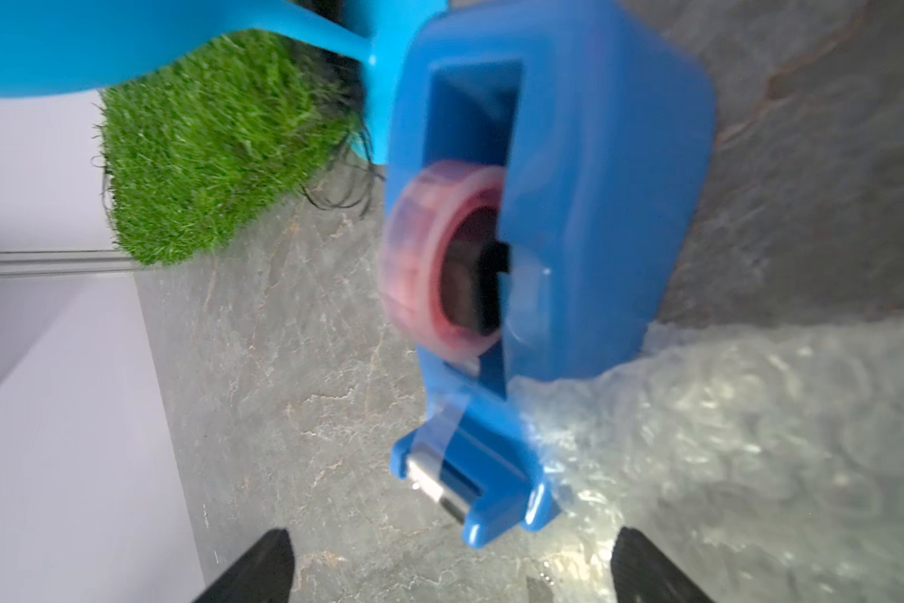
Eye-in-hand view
In this photo, the way the bubble wrap at (796, 453) must go, left or right, to reach the tape roll is left.
The tape roll is the target; the vertical direction the bubble wrap at (796, 453) needs to travel in the image is up.
